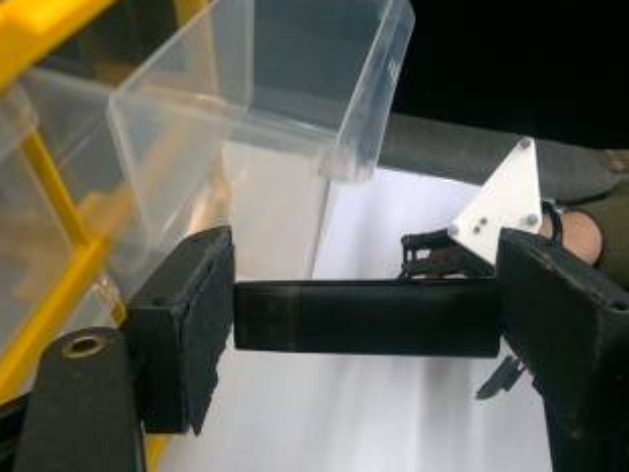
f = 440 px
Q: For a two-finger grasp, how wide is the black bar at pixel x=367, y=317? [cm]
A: I'd say 1.4 cm.
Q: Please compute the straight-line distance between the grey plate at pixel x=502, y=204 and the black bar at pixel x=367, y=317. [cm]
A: I get 23.6 cm.
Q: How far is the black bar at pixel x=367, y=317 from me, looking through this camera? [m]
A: 0.082 m or so.
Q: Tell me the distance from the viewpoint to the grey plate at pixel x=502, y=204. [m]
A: Approximately 0.288 m.
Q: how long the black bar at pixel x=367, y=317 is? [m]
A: Somewhere around 0.051 m.
